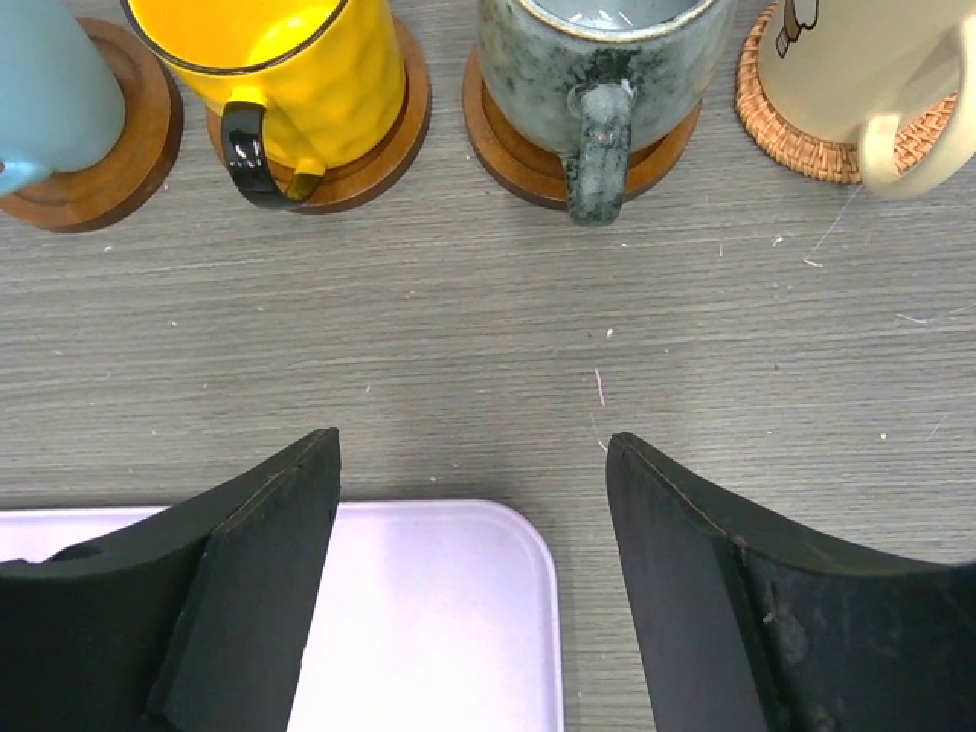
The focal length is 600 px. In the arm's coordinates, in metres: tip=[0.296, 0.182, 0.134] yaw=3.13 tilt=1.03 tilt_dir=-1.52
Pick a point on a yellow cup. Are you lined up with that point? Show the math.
Yellow cup: pixel (302, 77)
Going straight down, the gripper lands at: (504, 454)
Error right in the image ≈ -0.063 m
Error up in the image ≈ 0.128 m
Image right, in the arm's axes = (cos(yaw), sin(yaw)) = (cos(3.13), sin(3.13)) = (-1.000, 0.012)
Image up, in the arm's axes = (-sin(yaw), cos(yaw)) = (-0.012, -1.000)
Move = error right × image right + error up × image up = -0.063 × (-1.000, 0.012) + 0.128 × (-0.012, -1.000) = (0.061, -0.129) m
New position = tip + move = (0.296, 0.182) + (0.061, -0.129) = (0.357, 0.053) m
Distance to move = √(0.061² + (-0.129)²) = 0.143 m
Lined up (within 0.02 m)? 0.143 ≥ 0.02, so no
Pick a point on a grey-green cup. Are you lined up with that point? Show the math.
Grey-green cup: pixel (595, 80)
Going straight down, the gripper lands at: (504, 454)
Error right in the image ≈ 0.037 m
Error up in the image ≈ 0.120 m
Image right, in the arm's axes = (cos(yaw), sin(yaw)) = (cos(3.13), sin(3.13)) = (-1.000, 0.012)
Image up, in the arm's axes = (-sin(yaw), cos(yaw)) = (-0.012, -1.000)
Move = error right × image right + error up × image up = 0.037 × (-1.000, 0.012) + 0.120 × (-0.012, -1.000) = (-0.038, -0.120) m
New position = tip + move = (0.296, 0.182) + (-0.038, -0.120) = (0.258, 0.062) m
Distance to move = √((-0.038)² + (-0.120)²) = 0.126 m
Lined up (within 0.02 m)? 0.126 ≥ 0.02, so no
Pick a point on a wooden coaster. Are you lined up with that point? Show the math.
Wooden coaster: pixel (96, 197)
Going straight down, the gripper lands at: (504, 454)
Error right in the image ≈ -0.197 m
Error up in the image ≈ 0.124 m
Image right, in the arm's axes = (cos(yaw), sin(yaw)) = (cos(3.13), sin(3.13)) = (-1.000, 0.012)
Image up, in the arm's axes = (-sin(yaw), cos(yaw)) = (-0.012, -1.000)
Move = error right × image right + error up × image up = -0.197 × (-1.000, 0.012) + 0.124 × (-0.012, -1.000) = (0.196, -0.126) m
New position = tip + move = (0.296, 0.182) + (0.196, -0.126) = (0.492, 0.056) m
Distance to move = √(0.196² + (-0.126)²) = 0.233 m
Lined up (within 0.02 m)? 0.233 ≥ 0.02, so no
